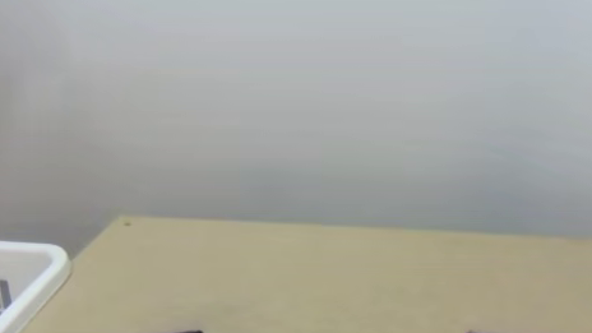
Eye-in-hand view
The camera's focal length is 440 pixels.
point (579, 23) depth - 548 millimetres
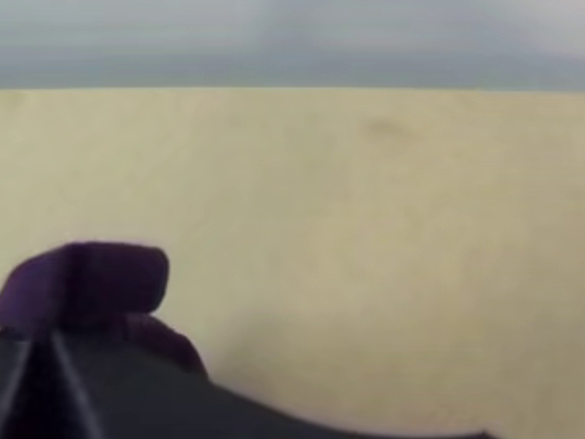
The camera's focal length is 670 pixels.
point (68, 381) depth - 71 millimetres
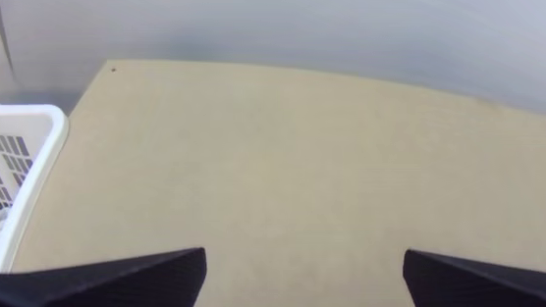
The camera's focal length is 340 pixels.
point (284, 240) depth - 282 millimetres
